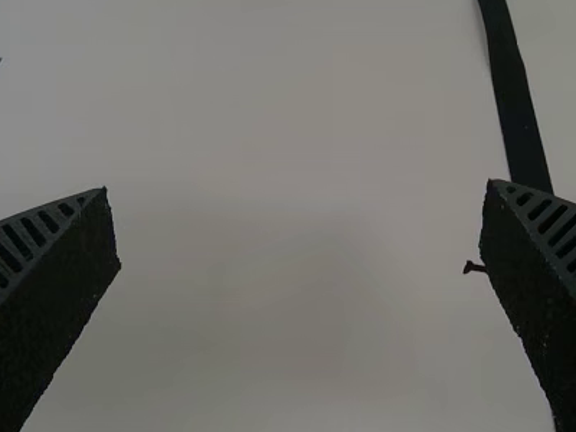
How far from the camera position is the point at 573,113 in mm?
366

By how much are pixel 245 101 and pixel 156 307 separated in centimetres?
15.8

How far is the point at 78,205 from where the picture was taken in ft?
0.372

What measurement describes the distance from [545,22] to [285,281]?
298mm

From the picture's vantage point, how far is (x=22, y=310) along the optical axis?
9.3 cm

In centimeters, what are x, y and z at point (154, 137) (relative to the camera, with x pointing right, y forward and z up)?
(-8.6, 37.5, 5.1)

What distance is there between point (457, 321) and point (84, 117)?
274 mm

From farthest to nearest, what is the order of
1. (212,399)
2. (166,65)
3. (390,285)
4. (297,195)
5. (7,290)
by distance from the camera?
(166,65) → (297,195) → (390,285) → (212,399) → (7,290)

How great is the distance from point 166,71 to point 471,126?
0.717ft

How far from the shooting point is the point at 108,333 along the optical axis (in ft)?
0.978

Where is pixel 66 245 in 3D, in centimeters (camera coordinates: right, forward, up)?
(-4.0, 10.7, -0.5)

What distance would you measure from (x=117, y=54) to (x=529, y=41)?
1.012 ft

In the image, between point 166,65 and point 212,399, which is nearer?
point 212,399

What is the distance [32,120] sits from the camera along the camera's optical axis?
15.39 inches

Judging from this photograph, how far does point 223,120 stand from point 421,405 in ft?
0.719

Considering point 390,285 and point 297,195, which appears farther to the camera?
point 297,195

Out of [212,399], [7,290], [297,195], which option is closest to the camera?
[7,290]

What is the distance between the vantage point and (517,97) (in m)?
0.377

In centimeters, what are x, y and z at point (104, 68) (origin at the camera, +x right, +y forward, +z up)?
(-13.2, 41.8, 10.7)

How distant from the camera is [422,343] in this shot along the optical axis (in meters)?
0.283

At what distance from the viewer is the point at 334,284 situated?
305 millimetres

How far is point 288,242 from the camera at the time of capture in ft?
1.058
